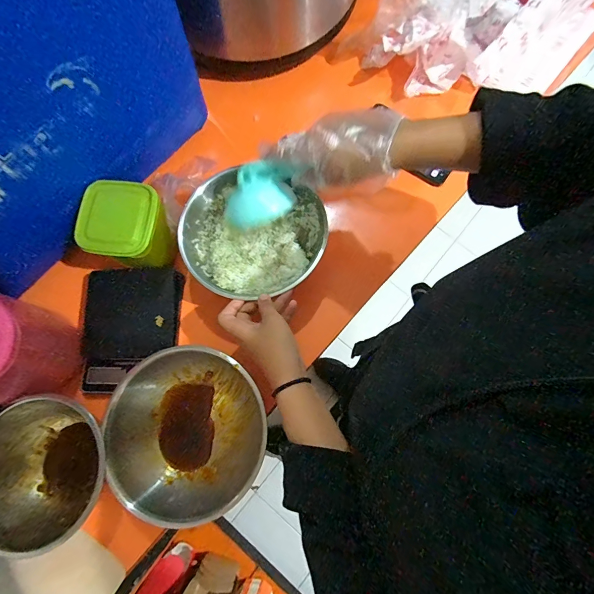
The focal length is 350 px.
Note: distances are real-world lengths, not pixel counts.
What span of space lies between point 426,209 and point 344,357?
2.772 feet

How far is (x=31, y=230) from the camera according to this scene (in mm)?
440

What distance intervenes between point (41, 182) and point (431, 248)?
1288 millimetres

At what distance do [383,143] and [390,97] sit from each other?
30.9 centimetres

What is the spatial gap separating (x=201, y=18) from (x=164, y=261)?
37.9cm

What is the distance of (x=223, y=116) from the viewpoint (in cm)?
59.9

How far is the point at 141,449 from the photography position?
0.443 metres

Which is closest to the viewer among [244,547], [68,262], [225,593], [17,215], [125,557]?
[17,215]

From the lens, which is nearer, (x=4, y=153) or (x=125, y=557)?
(x=4, y=153)

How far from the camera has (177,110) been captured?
1.744ft

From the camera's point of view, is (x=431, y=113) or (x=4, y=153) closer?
(x=4, y=153)

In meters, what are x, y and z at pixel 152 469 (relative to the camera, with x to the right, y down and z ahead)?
(-0.183, 0.218, 0.439)

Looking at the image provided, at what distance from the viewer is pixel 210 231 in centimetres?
51.5

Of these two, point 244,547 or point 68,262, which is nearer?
point 68,262

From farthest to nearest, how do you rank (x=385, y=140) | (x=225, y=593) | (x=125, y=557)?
1. (x=225, y=593)
2. (x=125, y=557)
3. (x=385, y=140)

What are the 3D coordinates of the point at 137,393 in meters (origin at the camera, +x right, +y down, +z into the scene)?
(-0.210, 0.127, 0.458)

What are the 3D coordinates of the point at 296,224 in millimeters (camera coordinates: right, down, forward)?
(0, -110, 527)

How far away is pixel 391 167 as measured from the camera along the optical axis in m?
0.344

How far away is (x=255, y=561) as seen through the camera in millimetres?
1082

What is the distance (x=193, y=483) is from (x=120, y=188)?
0.392m

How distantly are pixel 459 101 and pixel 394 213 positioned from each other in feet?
0.764

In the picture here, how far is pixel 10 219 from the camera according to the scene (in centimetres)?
40.7

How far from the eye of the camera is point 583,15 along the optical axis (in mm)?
613
